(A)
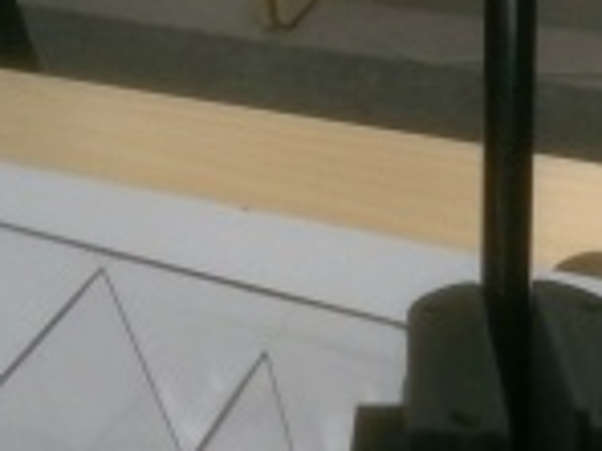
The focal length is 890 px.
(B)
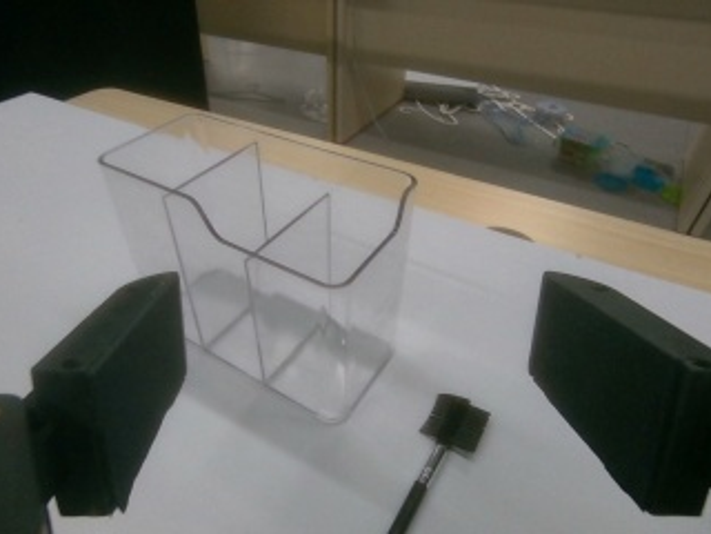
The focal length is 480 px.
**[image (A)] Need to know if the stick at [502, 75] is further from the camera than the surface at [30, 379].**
no

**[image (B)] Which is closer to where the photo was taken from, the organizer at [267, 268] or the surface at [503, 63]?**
That would be the organizer at [267, 268].

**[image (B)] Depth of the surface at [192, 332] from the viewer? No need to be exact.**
Roughly 25 cm from the viewpoint.

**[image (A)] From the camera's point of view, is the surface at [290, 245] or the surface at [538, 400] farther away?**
The farther one is the surface at [290, 245].

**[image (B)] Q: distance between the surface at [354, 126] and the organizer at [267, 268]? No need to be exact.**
The distance is about 187 cm.

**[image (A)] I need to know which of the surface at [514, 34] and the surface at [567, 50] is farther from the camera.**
Looks like the surface at [567, 50].

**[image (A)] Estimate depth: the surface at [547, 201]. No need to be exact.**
39 cm or so.

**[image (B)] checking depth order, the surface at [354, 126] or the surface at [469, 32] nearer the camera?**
The surface at [469, 32], I think.

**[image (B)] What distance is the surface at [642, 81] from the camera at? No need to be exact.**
Estimated at 135 cm.

